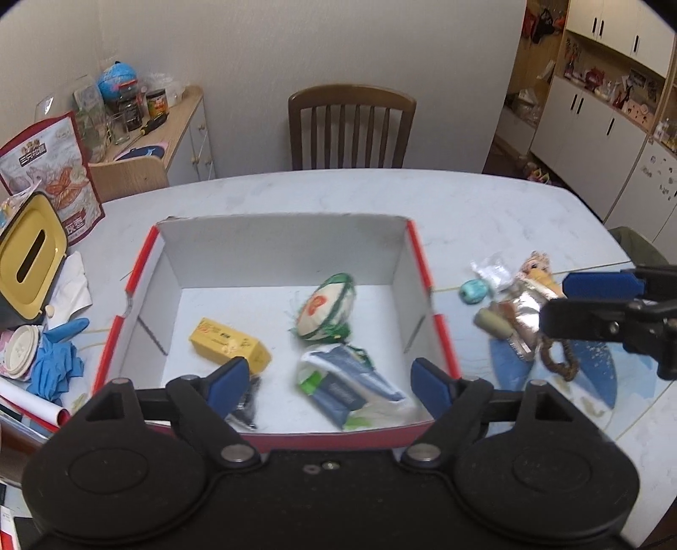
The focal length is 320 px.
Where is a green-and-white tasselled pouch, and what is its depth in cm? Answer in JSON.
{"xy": [328, 307], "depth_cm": 28.6}
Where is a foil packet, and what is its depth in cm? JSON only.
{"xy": [523, 309], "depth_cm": 33.9}
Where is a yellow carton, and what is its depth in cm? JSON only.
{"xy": [229, 343], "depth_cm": 29.7}
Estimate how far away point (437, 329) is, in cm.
24.1
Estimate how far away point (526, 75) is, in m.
1.986
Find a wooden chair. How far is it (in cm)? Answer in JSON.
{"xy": [353, 95], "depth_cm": 92.7}
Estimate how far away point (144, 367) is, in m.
0.260
